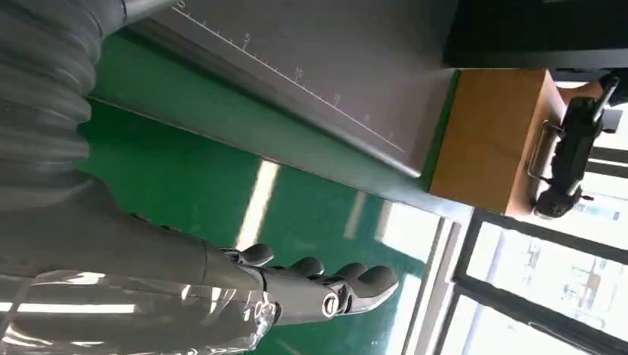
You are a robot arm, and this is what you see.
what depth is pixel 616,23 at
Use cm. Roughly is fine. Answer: Approx. 30cm.
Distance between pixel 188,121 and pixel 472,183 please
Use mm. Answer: Approx. 428mm.
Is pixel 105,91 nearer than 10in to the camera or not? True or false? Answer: True.
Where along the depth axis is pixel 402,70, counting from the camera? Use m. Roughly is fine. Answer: Approx. 0.35m.
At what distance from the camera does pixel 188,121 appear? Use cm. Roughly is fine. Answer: Approx. 22cm.
